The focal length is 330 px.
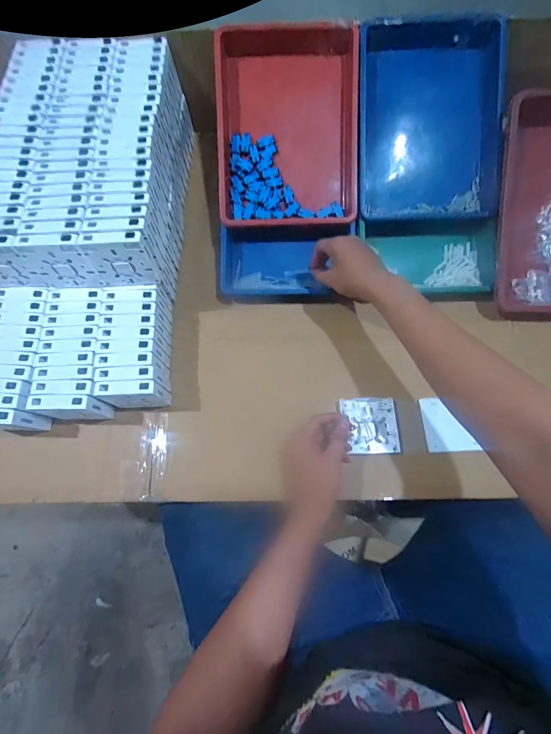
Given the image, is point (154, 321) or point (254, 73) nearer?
point (154, 321)

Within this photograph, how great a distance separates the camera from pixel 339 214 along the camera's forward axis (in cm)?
57.8

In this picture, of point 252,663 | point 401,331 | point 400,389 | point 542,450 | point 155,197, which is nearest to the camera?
point 542,450

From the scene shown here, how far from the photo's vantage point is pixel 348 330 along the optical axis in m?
0.589

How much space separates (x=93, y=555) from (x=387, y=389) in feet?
3.883

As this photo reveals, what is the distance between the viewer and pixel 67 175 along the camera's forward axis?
470 mm

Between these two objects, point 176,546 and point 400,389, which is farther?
point 400,389

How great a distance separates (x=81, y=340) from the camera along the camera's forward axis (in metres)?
0.490

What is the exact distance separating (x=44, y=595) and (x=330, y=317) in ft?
4.471

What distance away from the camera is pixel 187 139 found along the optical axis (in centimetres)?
65.7

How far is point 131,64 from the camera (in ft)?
1.723

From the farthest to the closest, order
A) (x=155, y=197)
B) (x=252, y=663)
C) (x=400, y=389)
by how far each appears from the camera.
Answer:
(x=400, y=389), (x=155, y=197), (x=252, y=663)

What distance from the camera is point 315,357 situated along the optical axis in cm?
57.0

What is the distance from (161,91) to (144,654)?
1.484 meters

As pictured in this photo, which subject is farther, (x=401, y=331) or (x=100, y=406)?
(x=100, y=406)

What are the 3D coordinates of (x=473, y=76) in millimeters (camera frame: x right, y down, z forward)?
(325, -477, 534)

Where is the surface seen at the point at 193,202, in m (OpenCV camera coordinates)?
(-0.165, -0.333, 0.657)

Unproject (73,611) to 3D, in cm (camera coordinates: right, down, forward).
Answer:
(-67.9, 82.2, 109.5)

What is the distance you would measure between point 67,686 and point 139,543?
452mm

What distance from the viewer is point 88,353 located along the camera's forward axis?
48.5 centimetres

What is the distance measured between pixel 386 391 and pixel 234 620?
0.396m

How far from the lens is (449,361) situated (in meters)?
0.388

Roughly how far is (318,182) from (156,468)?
0.563 metres
